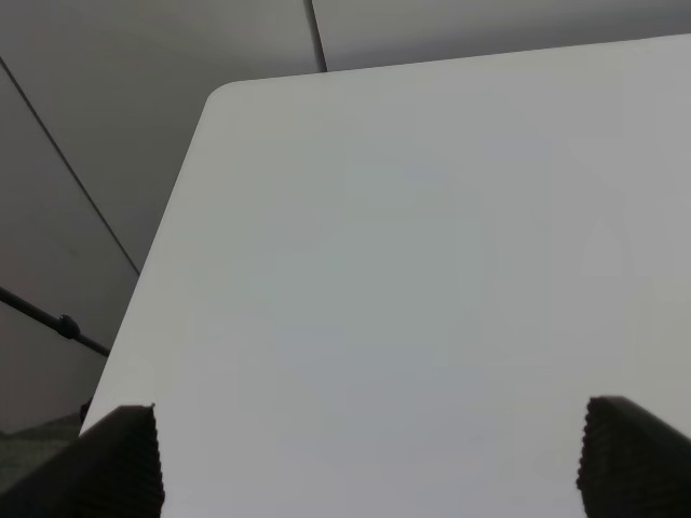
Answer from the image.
Prompt: What's the z-distance of the spot at (644, 490) from the camera (centimeters)?
Response: Roughly 10.0 cm.

Prompt: What's the z-distance of the spot at (385, 344) from the camera (centimeters)?
Response: Roughly 44.3 cm.

Prompt: What's the z-distance of the spot at (293, 263) from the camera (centimeters)?
Response: Roughly 51.0 cm.

Prompt: What's the z-distance of the spot at (574, 466) from the camera (centimeters)?
Response: Roughly 37.1 cm.

